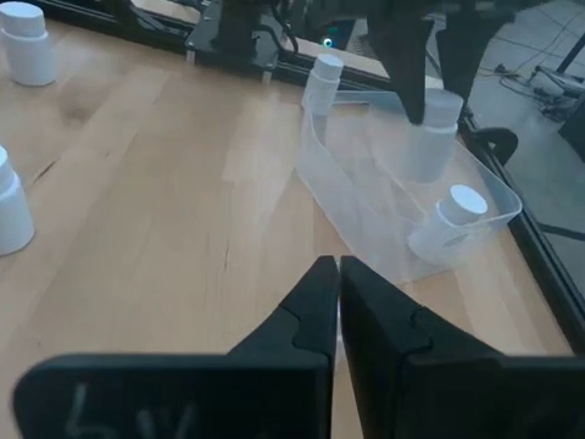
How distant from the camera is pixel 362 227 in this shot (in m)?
0.340

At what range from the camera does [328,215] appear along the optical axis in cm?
38.4

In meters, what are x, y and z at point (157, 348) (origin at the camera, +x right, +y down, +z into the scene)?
(-0.086, 0.082, 0.254)

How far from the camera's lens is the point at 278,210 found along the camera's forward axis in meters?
0.374

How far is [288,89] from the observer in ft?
1.809

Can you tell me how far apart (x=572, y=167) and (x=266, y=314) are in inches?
121.98

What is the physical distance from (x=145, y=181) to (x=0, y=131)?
5.34 inches

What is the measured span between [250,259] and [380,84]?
16.41 inches

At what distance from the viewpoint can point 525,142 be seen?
2.792 metres

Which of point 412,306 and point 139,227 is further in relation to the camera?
point 139,227

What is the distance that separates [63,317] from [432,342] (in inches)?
10.07

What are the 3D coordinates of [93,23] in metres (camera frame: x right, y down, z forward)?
(-0.262, -0.257, 0.518)

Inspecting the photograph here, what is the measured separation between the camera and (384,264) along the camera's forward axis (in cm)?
34.2

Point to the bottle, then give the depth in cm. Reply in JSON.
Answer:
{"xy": [433, 132], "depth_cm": 31.4}

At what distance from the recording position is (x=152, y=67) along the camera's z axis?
0.497 meters

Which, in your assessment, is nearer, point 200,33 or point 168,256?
point 168,256

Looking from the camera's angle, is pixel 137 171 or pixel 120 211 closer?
pixel 120 211

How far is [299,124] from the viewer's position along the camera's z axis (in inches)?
19.34
